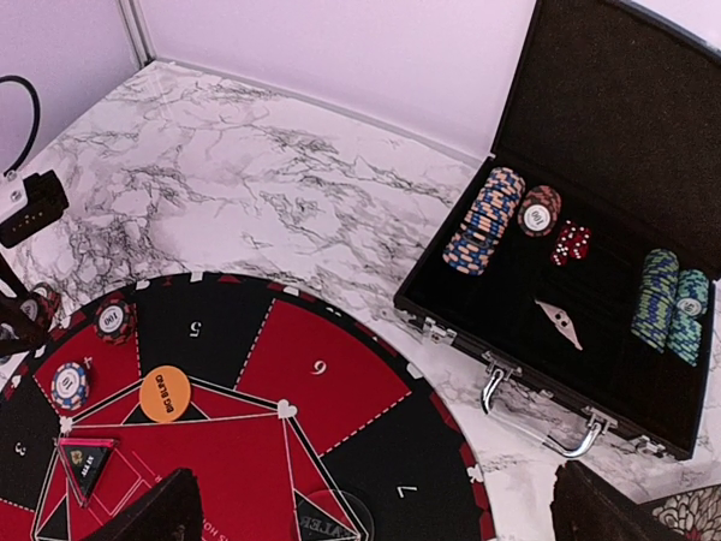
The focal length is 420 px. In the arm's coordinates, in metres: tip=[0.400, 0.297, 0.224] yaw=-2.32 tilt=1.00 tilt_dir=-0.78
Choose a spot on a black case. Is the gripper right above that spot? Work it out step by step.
Black case: at (629, 117)
Where the gripper would land: (365, 507)
Offset right in the picture ≈ 0.234 m
Offset up in the picture ≈ 0.278 m
Picture right, in the arm's axes = (cos(yaw), sin(yaw)) = (cos(-2.32), sin(-2.32)) = (-0.681, -0.732)
Picture up, in the arm's axes = (-sin(yaw), cos(yaw)) = (0.732, -0.681)
Move = offset right · picture right + offset up · picture up = 0.234 · (-0.681, -0.732) + 0.278 · (0.732, -0.681) = (0.044, -0.361) m
Goal = tip + move = (0.400, 0.297) + (0.044, -0.361) = (0.444, -0.064) m
Distance to move = √(0.044² + (-0.361)²) = 0.364 m
Lined up (within 0.02 m)? 0.364 ≥ 0.02, so no
